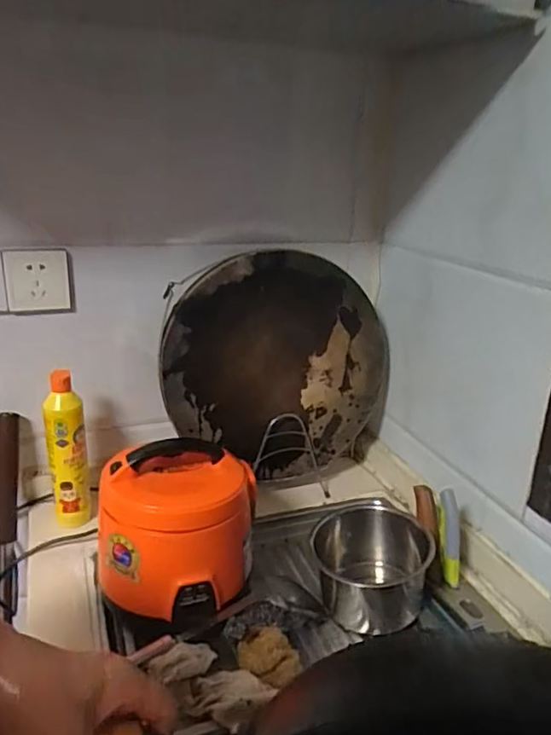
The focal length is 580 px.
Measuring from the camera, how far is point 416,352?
1027 mm

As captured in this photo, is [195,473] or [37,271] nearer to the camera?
[195,473]

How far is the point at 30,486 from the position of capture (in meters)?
0.905

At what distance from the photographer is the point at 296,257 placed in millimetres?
888

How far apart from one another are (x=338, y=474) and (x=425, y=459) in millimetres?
168

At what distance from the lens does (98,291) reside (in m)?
0.939

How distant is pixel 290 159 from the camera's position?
0.996 metres

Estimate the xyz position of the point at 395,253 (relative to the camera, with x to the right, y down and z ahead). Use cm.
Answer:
(19.6, -18.6, 94.9)

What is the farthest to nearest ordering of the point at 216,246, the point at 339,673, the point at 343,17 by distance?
the point at 216,246 > the point at 343,17 > the point at 339,673

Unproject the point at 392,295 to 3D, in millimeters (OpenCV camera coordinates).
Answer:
(200, -123, 990)

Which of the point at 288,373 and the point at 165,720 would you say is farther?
the point at 288,373

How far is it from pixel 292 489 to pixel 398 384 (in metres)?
0.285

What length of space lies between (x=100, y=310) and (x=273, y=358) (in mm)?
306

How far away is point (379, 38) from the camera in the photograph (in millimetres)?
760

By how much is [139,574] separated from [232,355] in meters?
0.350

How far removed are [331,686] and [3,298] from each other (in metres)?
0.678

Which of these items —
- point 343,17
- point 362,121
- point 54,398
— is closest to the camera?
point 343,17

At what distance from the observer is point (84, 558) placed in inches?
32.42

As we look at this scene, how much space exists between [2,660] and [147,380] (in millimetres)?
599

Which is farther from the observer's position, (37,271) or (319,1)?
(37,271)

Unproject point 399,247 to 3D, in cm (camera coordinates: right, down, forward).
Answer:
(20.0, -19.3, 93.8)

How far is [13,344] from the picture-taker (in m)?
0.842

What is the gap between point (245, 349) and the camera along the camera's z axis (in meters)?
0.895
